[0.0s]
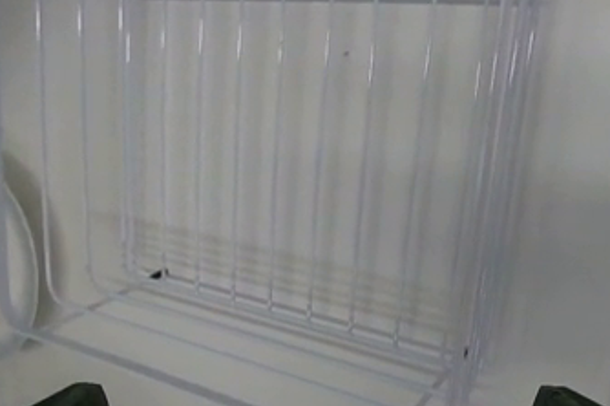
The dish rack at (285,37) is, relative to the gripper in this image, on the left.
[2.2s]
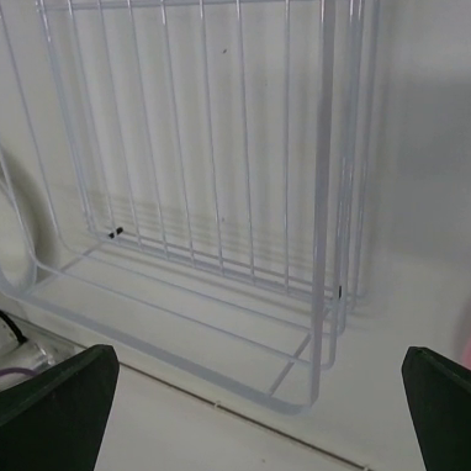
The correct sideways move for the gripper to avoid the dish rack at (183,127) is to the right.
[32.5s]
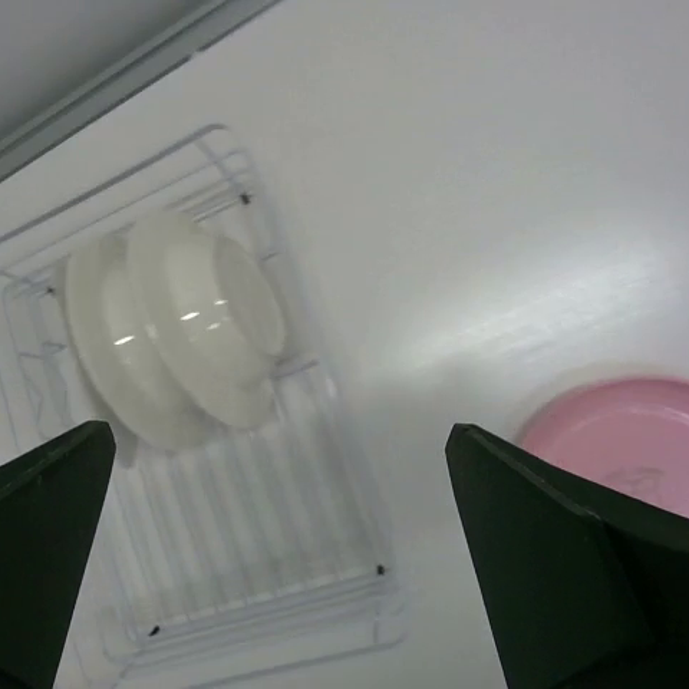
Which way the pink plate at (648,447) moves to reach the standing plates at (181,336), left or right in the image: left.
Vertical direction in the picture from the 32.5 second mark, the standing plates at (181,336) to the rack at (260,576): down.
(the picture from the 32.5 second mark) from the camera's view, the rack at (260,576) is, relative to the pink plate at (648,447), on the left.
